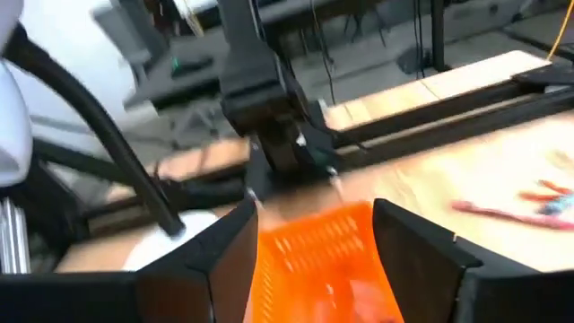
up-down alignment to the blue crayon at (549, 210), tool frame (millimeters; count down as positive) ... 75
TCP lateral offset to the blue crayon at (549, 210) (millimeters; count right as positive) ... 217
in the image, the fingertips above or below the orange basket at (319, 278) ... above
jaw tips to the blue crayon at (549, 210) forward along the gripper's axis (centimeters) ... 12.9
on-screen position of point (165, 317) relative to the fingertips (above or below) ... below
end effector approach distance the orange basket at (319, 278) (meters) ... 0.124
